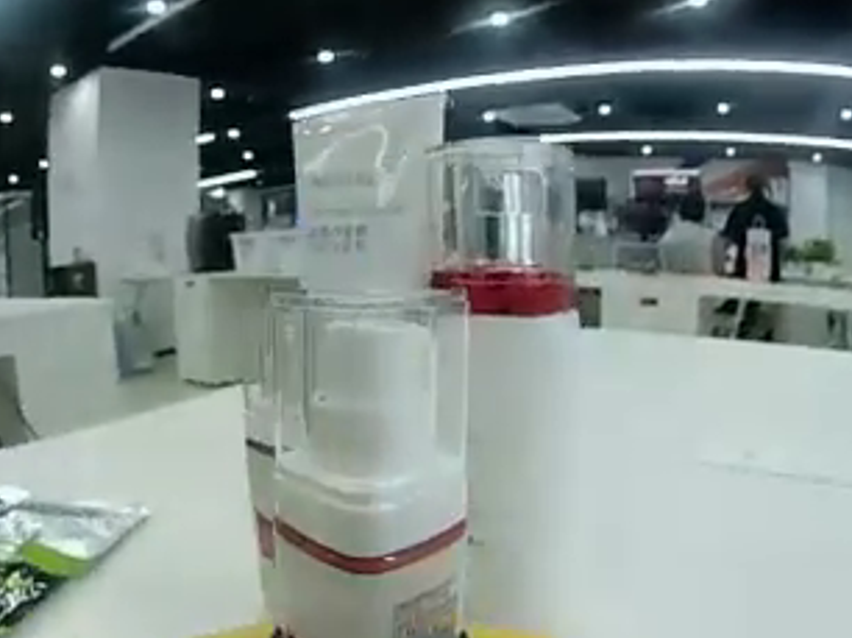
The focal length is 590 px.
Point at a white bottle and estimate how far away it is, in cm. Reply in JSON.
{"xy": [371, 410], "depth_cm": 8.8}
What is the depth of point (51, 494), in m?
0.338
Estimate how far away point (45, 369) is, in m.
1.802
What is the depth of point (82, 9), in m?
3.143
